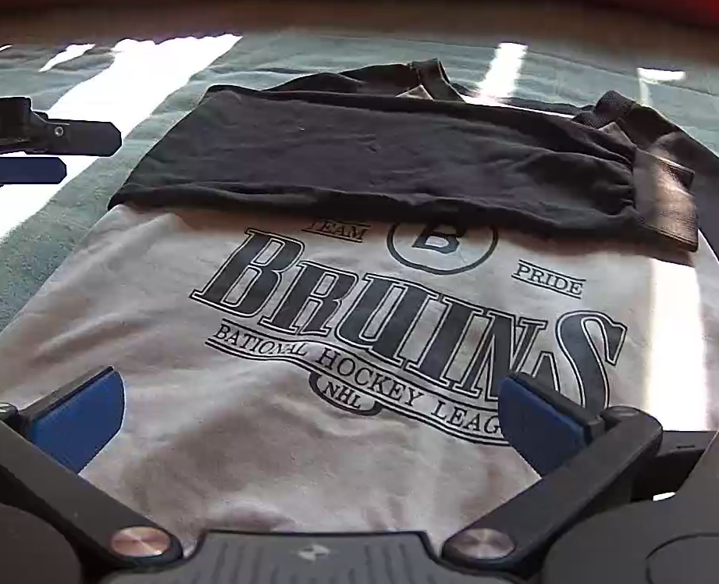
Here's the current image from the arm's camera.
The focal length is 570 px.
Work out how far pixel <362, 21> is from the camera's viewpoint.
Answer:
Pixel <362, 21> sits about 60.9 cm away.
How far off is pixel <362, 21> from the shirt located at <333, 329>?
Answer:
Close to 45.8 cm.
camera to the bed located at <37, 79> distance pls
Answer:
63.3 cm.
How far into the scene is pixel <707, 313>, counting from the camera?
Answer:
27.8 cm from the camera.
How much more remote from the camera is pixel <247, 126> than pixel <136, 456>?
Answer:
20.4 cm farther.
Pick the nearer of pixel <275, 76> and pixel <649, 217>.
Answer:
That's pixel <649, 217>.
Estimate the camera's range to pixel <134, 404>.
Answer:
Close to 27.4 cm.
